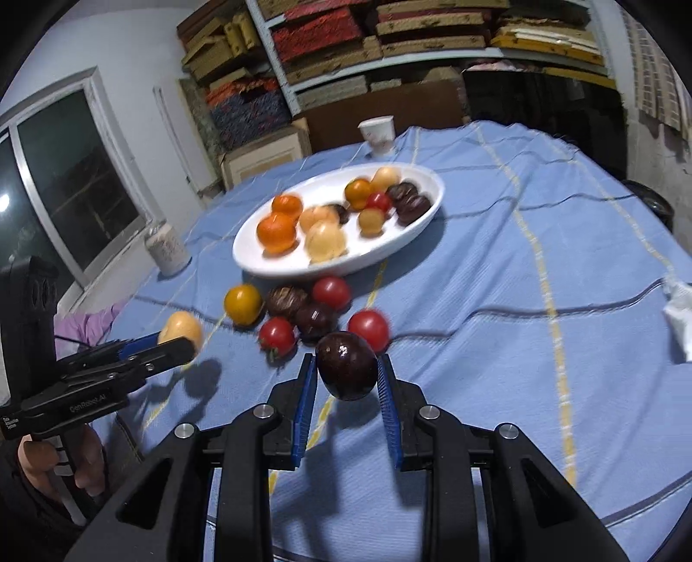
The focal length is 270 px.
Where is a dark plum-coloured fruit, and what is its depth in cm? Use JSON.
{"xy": [346, 371], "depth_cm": 11.0}
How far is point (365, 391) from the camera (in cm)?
11.6
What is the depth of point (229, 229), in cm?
45.7
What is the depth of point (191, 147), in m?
1.272
